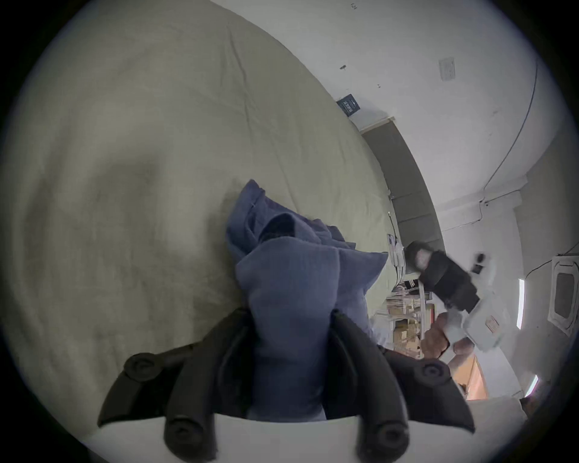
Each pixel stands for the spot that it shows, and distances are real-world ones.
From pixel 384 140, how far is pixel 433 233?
0.751 meters

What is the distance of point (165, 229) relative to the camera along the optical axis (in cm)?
7.6

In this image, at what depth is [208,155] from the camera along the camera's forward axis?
0.348 feet

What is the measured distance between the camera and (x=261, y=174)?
0.146m

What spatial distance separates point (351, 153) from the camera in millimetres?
497

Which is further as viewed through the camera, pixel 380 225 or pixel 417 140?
pixel 417 140

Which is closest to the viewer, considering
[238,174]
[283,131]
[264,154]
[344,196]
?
[238,174]

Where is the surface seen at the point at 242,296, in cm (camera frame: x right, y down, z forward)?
(-3.1, 4.3, 10.5)

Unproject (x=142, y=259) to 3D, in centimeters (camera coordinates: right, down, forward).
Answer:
(-7.3, 1.3, 6.3)

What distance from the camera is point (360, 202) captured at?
0.411 metres

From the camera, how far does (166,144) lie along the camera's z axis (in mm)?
81

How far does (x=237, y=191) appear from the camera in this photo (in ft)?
0.400

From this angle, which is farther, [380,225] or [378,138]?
[378,138]

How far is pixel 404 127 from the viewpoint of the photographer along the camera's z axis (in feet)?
3.716

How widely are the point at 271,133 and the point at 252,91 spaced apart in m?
0.070

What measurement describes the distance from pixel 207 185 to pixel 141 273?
0.069 metres

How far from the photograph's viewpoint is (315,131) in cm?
29.2

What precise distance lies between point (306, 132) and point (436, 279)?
287mm

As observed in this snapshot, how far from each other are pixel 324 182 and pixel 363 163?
48.9 cm

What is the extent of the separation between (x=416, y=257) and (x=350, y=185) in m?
0.242

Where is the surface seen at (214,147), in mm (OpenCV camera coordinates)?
(-57, -64, 112)

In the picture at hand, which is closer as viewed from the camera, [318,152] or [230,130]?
[230,130]

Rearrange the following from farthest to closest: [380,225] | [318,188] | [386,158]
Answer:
[386,158] → [380,225] → [318,188]
